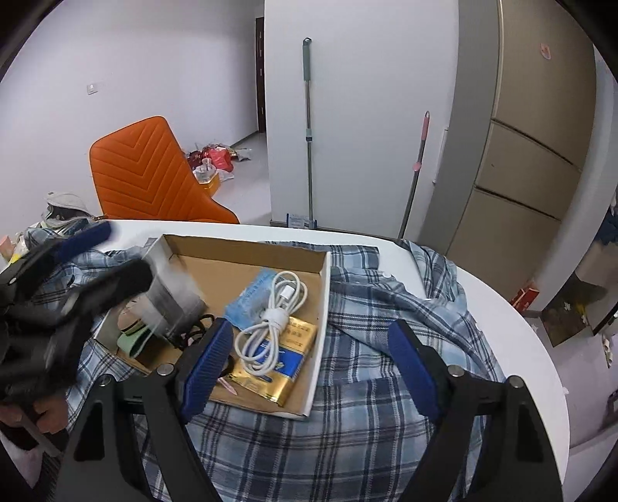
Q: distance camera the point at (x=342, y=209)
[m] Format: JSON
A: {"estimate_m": 1.40}
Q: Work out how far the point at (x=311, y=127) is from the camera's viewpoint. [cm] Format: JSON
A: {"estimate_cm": 111}
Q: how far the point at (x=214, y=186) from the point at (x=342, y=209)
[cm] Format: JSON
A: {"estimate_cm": 129}
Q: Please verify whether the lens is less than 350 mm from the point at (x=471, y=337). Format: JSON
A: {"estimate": true}
